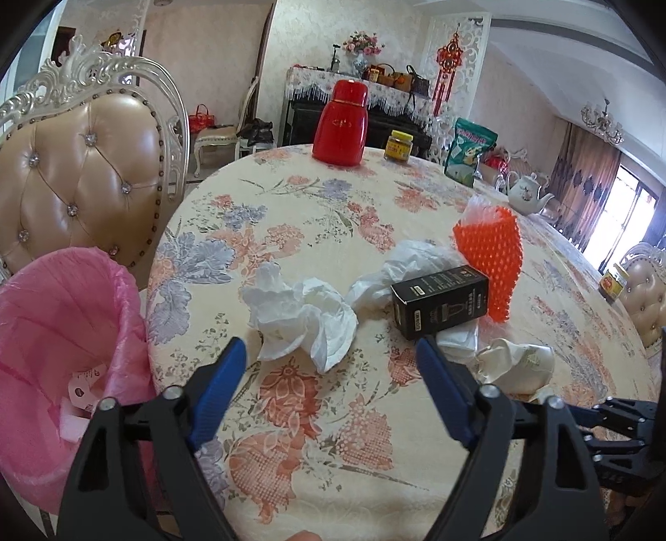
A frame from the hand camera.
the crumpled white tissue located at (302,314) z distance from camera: 16.8 cm
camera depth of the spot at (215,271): 24.4 cm
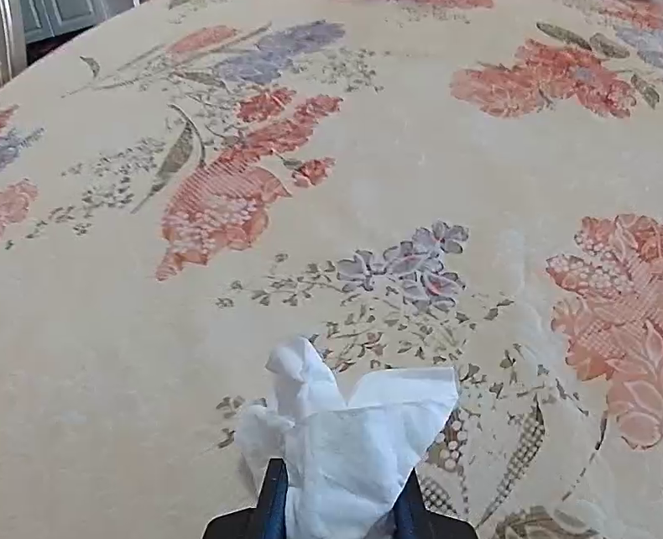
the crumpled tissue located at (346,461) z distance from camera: 9.7 cm
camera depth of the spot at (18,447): 14.2 cm
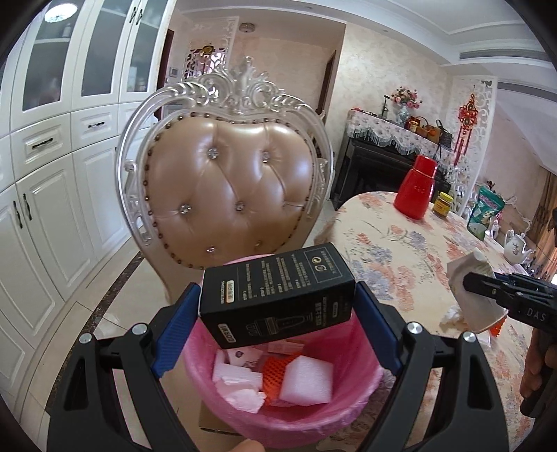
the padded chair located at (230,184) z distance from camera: 44.3 cm
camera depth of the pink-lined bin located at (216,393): 14.0 cm
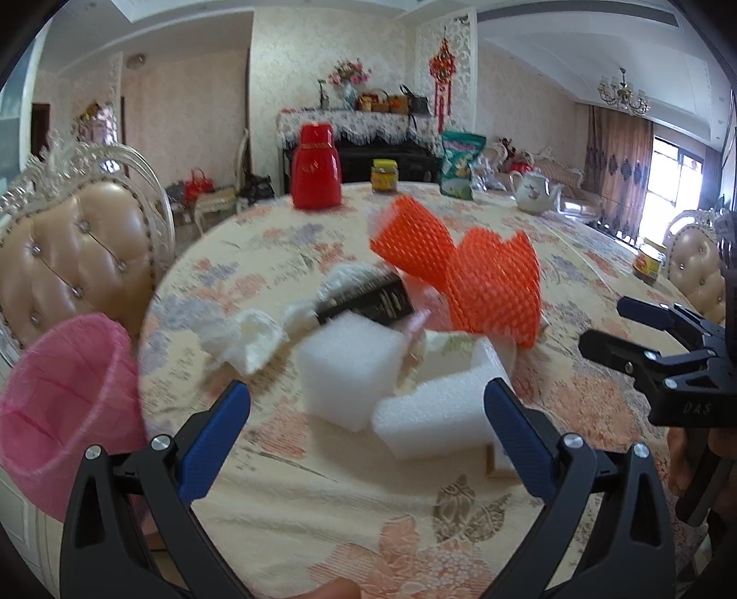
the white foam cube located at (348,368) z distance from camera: 16.5 cm
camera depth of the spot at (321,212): 69.1 cm
